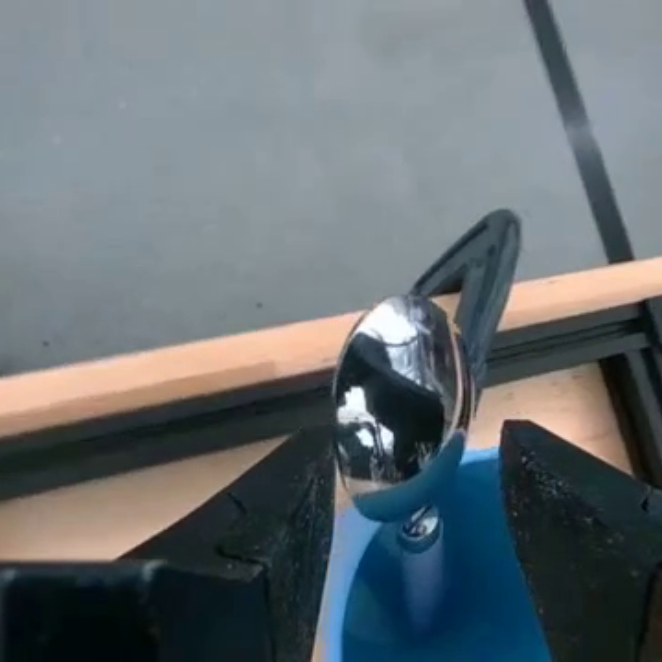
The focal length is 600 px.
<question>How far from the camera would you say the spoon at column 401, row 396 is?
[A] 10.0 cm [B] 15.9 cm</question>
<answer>[A] 10.0 cm</answer>
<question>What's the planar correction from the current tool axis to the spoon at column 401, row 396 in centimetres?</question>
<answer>Left 0.5 cm / up 1.1 cm</answer>
